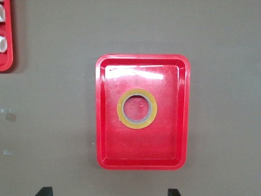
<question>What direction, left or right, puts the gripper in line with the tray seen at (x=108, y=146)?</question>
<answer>For the tray seen at (x=108, y=146), it's left.</answer>
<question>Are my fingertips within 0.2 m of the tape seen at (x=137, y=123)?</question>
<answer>nope</answer>
